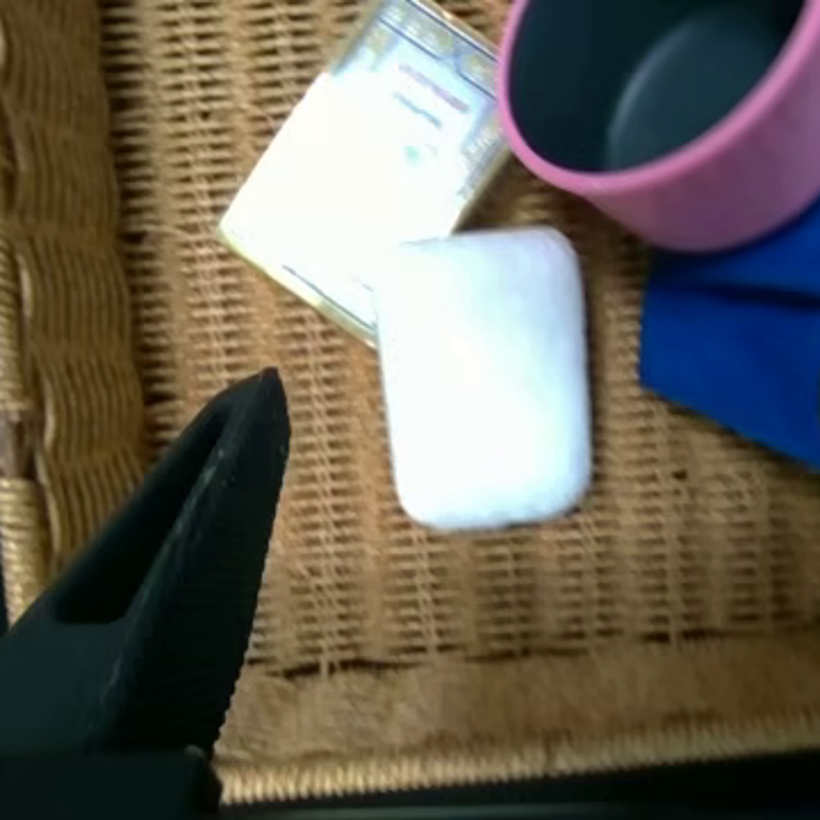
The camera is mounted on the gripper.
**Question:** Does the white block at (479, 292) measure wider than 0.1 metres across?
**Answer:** No

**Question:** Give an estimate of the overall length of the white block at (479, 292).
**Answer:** ~0.087 metres

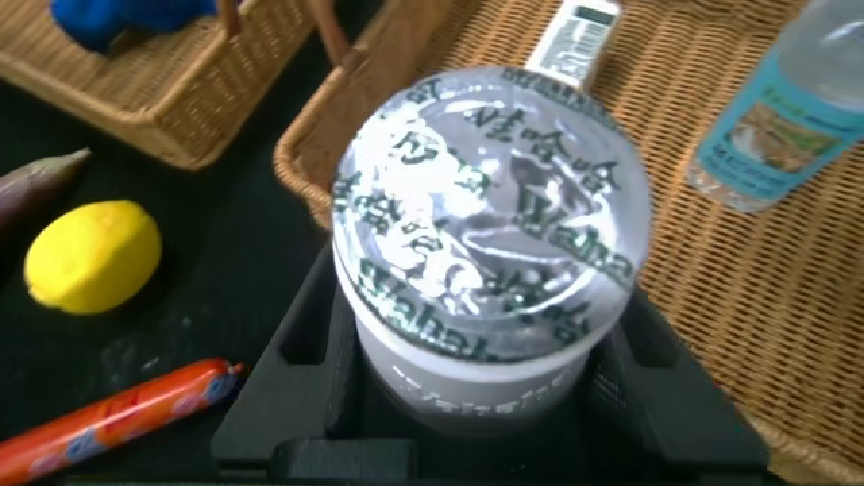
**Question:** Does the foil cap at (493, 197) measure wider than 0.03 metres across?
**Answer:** Yes

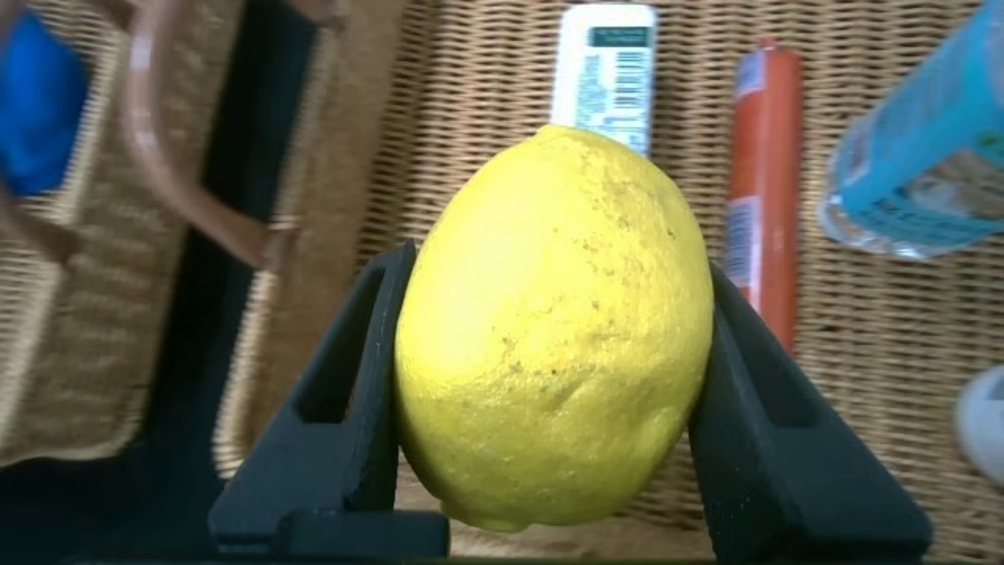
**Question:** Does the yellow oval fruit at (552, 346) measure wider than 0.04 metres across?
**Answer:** Yes

